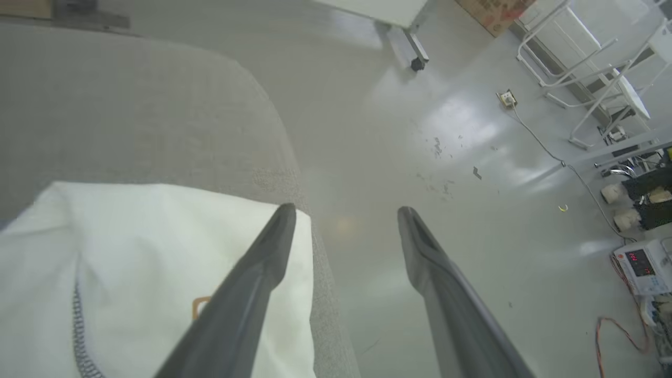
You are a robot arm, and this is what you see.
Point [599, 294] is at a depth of 1.129 metres.
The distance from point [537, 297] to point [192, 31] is 1.397 metres.
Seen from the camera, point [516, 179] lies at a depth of 1.193 metres.
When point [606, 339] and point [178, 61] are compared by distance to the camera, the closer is point [178, 61].
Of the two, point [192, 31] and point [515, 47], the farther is point [515, 47].
